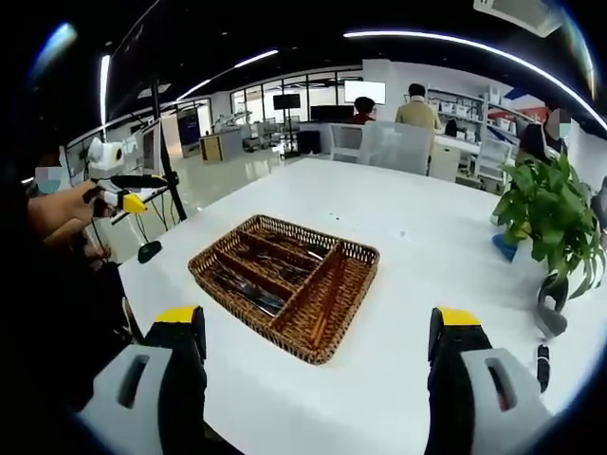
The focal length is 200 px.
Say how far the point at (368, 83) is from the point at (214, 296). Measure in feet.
Approximately 10.8 ft.
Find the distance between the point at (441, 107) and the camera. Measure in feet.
Approximately 11.3 ft.
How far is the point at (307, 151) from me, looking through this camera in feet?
Approximately 15.2 ft.
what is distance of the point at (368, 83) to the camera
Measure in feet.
Approximately 8.2 ft.
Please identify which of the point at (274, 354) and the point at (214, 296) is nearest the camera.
The point at (274, 354).
